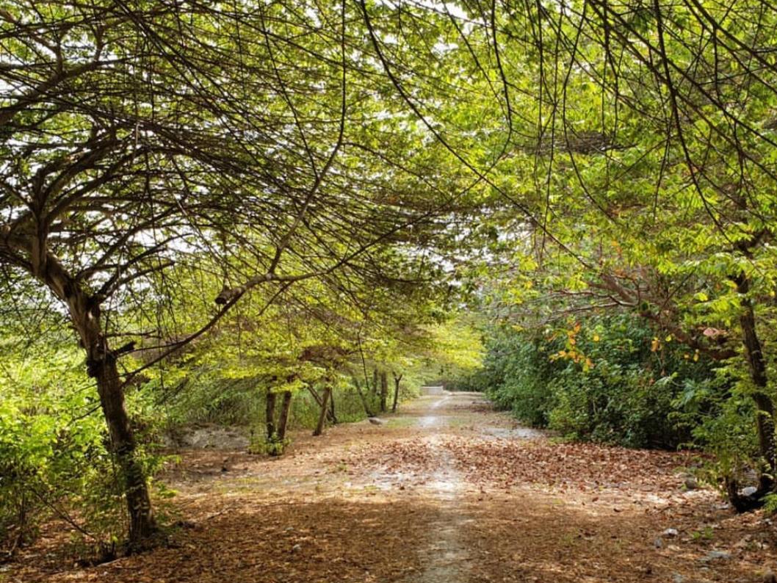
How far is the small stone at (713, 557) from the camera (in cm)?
607.0
